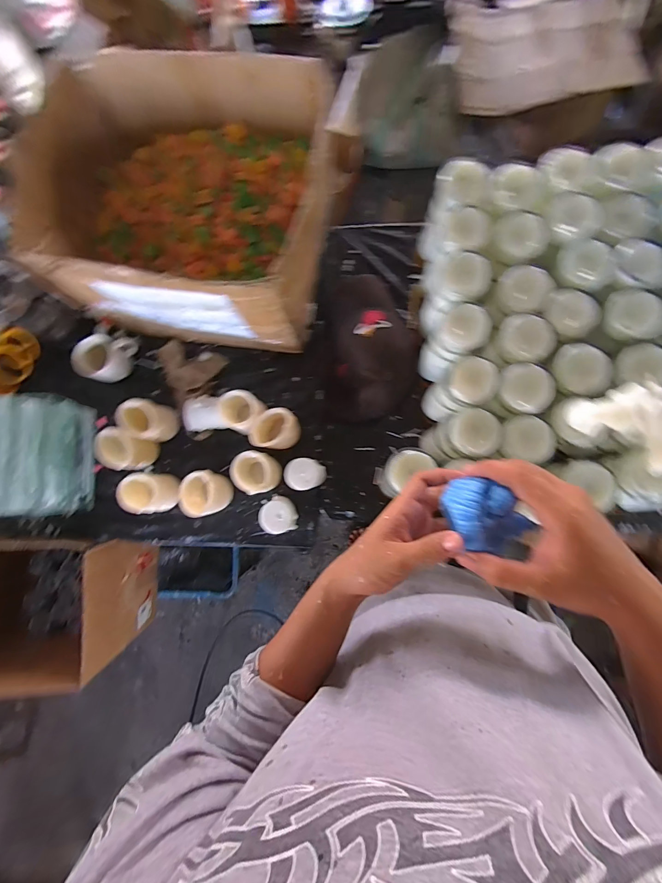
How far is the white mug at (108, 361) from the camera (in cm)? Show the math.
Edges: (70, 358), (134, 358)
Physical span ≈ 12.4 cm
Span in pixels = 134 − 70 = 64 px
Focal length ≈ 360 px
Distance from the camera = focal length × physical span / span in pixels = 360 × 12.4 / 64 = 69.8 cm
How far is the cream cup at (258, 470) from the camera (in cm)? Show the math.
Edges: (229, 472), (281, 472)
Physical span ≈ 9.8 cm
Span in pixels = 281 − 229 = 52 px
Distance from the camera = focal length × physical span / span in pixels = 360 × 9.8 / 52 = 67.8 cm
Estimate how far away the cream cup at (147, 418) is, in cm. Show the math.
Edges: (115, 410), (178, 431)
Physical span ≈ 12.5 cm
Span in pixels = √((178 − 115)² + (431 − 410)²) = 66 px
Distance from the camera = focal length × physical span / span in pixels = 360 × 12.5 / 66 = 68.2 cm
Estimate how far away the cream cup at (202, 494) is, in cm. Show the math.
Edges: (178, 494), (234, 494)
Physical span ≈ 10.3 cm
Span in pixels = 234 − 178 = 56 px
Distance from the camera = focal length × physical span / span in pixels = 360 × 10.3 / 56 = 66.2 cm
